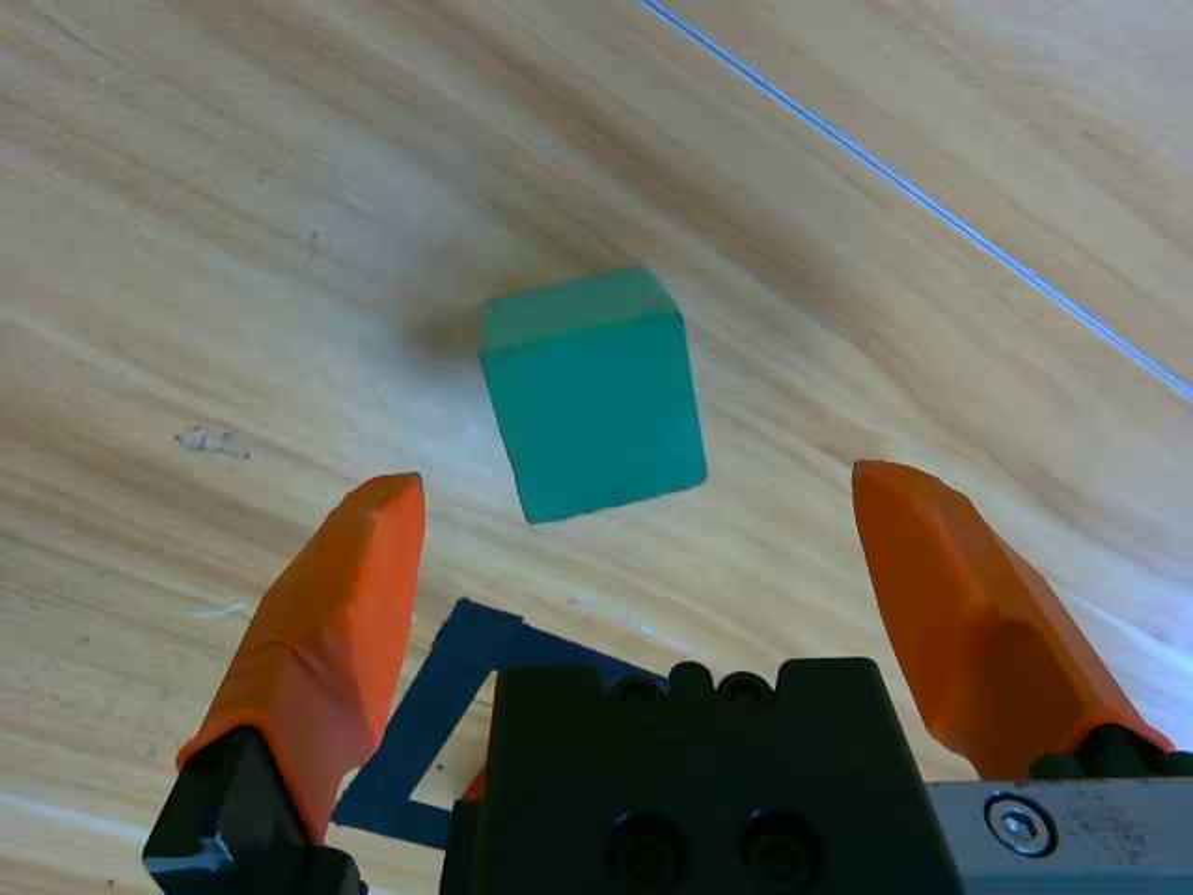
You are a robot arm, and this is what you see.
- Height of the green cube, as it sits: 41 mm.
